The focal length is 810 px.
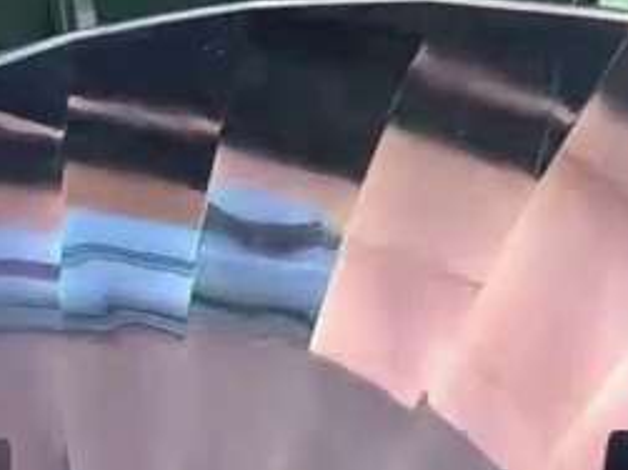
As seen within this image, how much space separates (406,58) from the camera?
113 mm

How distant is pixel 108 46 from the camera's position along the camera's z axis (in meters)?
0.102

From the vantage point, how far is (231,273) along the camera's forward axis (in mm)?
113

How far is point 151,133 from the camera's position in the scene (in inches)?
4.19

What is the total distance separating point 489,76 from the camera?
0.364 feet

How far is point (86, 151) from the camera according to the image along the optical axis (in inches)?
4.00

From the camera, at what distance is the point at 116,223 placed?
105 millimetres

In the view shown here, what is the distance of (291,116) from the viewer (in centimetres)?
11.3

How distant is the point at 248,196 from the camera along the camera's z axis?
11.4cm
